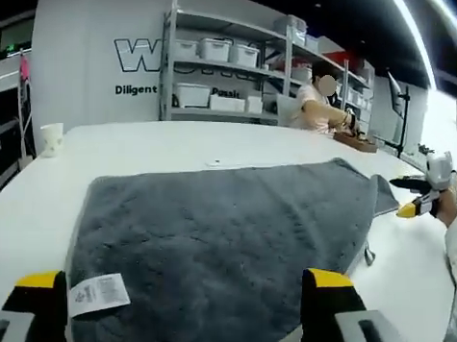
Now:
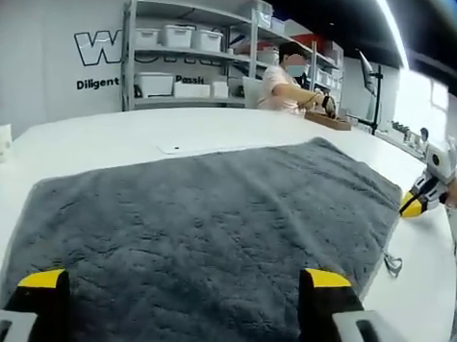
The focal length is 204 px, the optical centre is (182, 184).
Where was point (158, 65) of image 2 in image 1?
[195, 77]
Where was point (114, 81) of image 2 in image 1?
[152, 89]
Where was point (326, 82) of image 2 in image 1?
[357, 101]
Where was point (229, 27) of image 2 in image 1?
[265, 42]
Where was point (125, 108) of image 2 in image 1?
[162, 116]
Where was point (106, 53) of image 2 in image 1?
[145, 61]
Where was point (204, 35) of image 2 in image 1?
[241, 49]
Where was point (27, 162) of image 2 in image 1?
[79, 160]
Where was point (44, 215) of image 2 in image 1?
[107, 206]
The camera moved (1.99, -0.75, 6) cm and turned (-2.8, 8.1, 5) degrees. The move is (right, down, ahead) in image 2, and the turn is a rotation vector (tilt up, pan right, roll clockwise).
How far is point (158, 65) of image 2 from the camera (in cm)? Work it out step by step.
In image 1: (195, 77)
Lens distortion: too large to triangulate
Depth ≈ 232.5 cm
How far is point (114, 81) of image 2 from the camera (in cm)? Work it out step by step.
In image 1: (152, 89)
Lens distortion: too large to triangulate
Depth ≈ 219.6 cm
